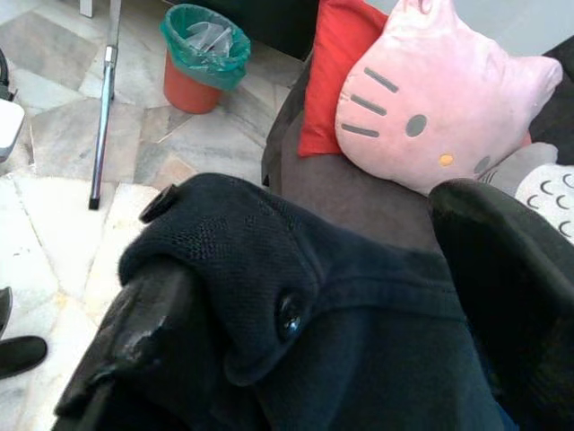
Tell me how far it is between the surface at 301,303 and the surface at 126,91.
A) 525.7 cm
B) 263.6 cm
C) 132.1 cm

C) 132.1 cm

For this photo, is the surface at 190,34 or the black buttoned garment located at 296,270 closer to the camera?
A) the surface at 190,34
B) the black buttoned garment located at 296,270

B) the black buttoned garment located at 296,270

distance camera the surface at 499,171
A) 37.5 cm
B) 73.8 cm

B) 73.8 cm

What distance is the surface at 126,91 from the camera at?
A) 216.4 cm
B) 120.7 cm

B) 120.7 cm

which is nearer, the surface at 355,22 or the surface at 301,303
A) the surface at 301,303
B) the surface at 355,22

A) the surface at 301,303

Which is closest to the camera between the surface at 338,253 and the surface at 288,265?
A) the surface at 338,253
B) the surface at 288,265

B) the surface at 288,265

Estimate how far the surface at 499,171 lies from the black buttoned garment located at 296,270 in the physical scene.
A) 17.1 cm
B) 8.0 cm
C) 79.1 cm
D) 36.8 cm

C) 79.1 cm

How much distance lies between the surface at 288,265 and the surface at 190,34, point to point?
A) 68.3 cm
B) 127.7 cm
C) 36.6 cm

B) 127.7 cm

